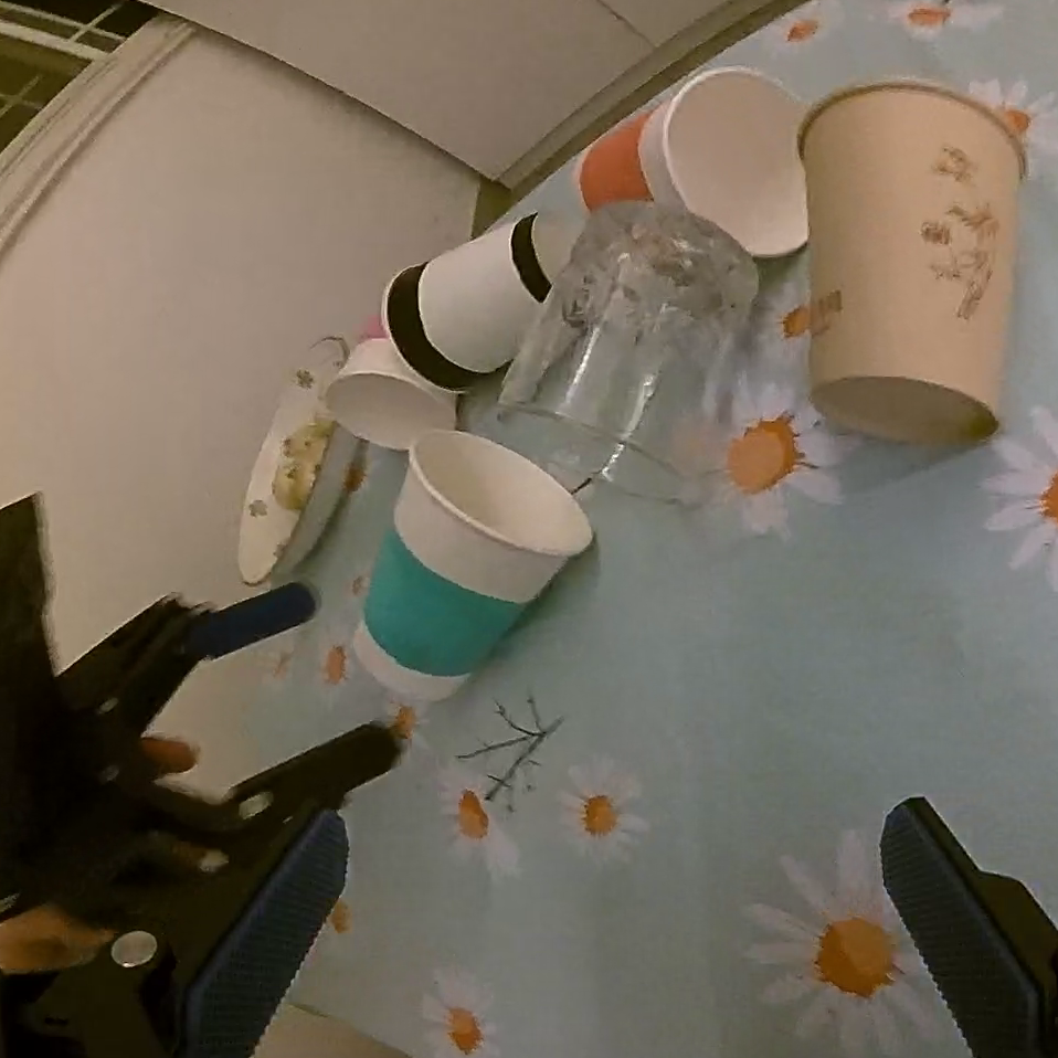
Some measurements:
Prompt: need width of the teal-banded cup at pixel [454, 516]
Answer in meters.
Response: 0.059 meters.

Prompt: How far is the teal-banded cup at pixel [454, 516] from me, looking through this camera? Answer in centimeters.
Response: 21.8 centimeters.

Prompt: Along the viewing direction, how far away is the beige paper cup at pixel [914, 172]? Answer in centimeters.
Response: 12.5 centimeters.

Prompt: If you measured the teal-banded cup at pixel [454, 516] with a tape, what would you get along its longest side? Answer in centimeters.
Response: 10.8 centimeters.

